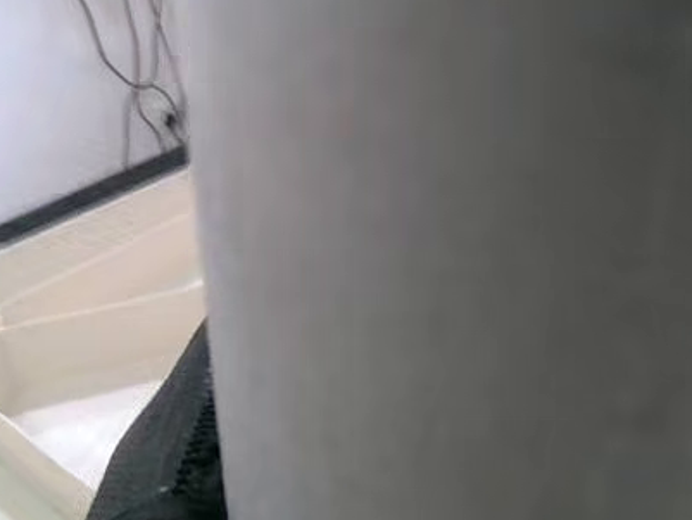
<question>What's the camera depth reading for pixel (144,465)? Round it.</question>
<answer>3 in</answer>
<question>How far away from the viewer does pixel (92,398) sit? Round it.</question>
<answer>13 in</answer>
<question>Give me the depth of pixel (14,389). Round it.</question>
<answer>12 in</answer>
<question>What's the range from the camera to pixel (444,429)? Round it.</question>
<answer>2 in</answer>
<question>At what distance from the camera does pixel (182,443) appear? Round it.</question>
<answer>3 in</answer>
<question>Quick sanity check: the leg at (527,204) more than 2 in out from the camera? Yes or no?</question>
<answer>no</answer>
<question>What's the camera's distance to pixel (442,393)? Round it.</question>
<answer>2 in</answer>
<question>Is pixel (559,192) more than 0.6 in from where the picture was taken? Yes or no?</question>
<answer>yes</answer>
